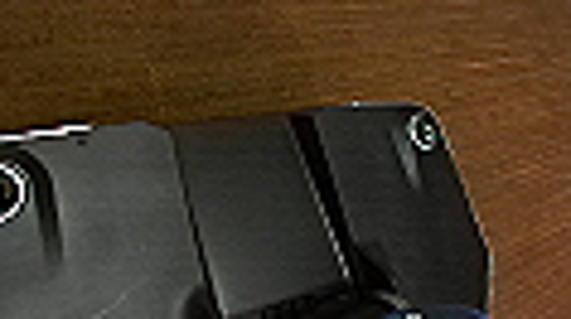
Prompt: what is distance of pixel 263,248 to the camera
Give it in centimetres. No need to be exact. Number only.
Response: 53

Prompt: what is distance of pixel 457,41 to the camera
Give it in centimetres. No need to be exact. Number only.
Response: 103

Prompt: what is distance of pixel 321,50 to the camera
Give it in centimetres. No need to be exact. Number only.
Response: 92

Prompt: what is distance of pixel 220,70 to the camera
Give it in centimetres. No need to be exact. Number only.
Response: 80

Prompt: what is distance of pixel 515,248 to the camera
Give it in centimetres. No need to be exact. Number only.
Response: 101

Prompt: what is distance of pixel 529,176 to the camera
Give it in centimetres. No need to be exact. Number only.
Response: 104

